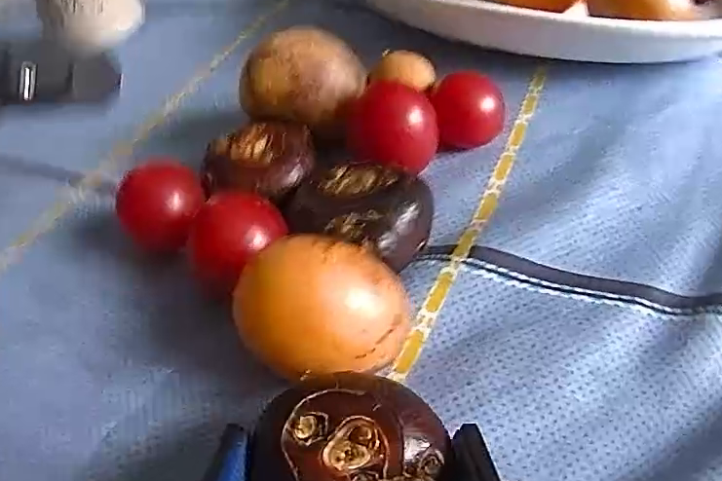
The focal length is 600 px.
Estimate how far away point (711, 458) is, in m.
0.120
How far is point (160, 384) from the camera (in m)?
0.159
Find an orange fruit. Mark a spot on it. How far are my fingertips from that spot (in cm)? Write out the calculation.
Where the fingertips would meet: pixel (360, 454), depth: about 12.9 cm
Orange fruit: pixel (321, 305), depth: about 13.2 cm
Forward = object depth - fingertip depth = 13.2 - 12.9 = 0.3 cm
Right of the fingertips: about -0.9 cm
Down from the fingertips: about -3.3 cm
Total distance = sqrt(forward^2 + right^2 + down^2) = sqrt(0.3^2 + (-0.9)^2 + (-3.3)^2) = 3.4 cm
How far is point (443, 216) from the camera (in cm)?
19.1
